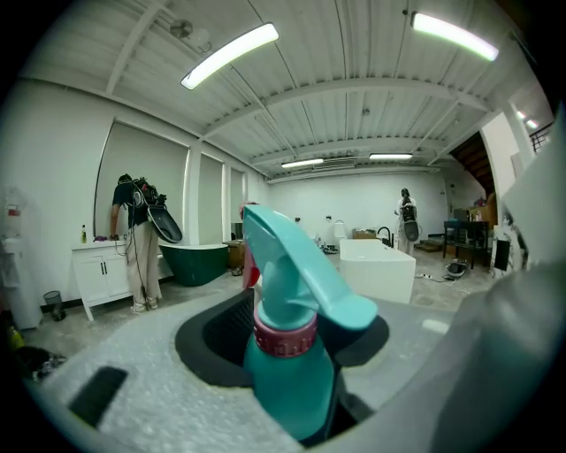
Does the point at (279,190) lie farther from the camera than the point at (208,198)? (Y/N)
Y
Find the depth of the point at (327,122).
7.5 feet
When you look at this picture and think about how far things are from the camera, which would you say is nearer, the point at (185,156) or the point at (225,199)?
the point at (185,156)
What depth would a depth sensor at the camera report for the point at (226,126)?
6.6 feet
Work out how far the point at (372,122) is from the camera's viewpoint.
6.8 feet
